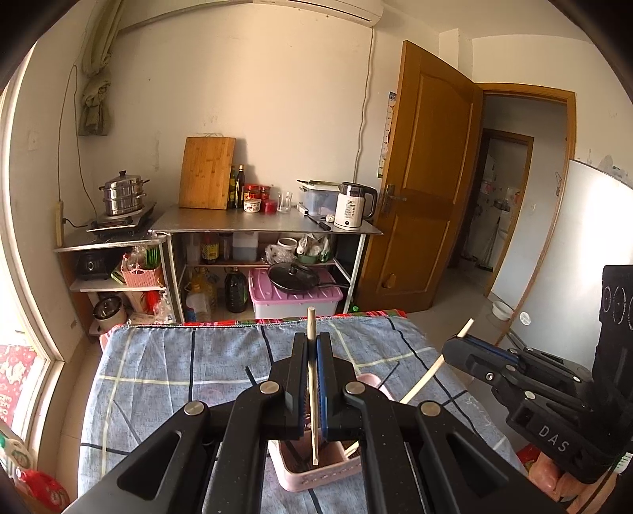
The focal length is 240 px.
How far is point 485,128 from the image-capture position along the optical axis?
2.05 meters

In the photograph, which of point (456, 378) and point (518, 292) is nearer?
point (456, 378)

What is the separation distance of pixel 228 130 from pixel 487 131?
2960 mm

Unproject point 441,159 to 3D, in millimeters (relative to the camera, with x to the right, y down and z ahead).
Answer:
(827, -759, 1287)

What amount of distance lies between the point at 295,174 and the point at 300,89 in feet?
1.88

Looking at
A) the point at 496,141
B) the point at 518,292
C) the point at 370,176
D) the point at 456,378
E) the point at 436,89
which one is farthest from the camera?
the point at 496,141

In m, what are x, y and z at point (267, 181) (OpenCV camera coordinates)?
(-0.291, -0.601, 1.427)

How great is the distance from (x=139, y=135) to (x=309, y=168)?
1141mm

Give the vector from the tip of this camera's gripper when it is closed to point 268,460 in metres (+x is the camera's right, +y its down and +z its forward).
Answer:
(-0.067, 0.239, 0.152)

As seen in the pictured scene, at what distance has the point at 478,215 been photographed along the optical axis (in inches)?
110.18

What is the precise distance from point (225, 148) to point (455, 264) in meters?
3.12

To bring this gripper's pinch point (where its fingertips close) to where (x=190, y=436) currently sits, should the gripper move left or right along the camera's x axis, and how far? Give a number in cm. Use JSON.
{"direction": "left", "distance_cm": 3.6}

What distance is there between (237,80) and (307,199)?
2.934ft

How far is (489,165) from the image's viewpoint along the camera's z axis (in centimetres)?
249.8

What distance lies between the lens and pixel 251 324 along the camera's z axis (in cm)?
54.6

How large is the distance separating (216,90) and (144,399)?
60.38 inches

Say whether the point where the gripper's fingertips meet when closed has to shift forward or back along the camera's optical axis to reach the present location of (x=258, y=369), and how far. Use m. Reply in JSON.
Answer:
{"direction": "forward", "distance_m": 0.308}

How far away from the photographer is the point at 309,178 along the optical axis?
4.889 feet

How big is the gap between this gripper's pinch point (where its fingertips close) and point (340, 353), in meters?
0.41

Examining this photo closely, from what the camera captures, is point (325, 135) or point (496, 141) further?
point (496, 141)

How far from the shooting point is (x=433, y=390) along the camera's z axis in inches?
16.86

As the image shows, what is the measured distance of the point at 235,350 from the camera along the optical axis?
0.47 meters

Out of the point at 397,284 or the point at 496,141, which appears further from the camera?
the point at 496,141

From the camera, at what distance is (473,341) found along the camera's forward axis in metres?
0.13

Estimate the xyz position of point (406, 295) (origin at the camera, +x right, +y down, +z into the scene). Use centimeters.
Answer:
(72.1, 14.1, 179.4)

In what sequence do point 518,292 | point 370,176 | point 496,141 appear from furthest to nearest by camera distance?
1. point 496,141
2. point 518,292
3. point 370,176

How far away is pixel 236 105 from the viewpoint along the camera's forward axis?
3.705 feet
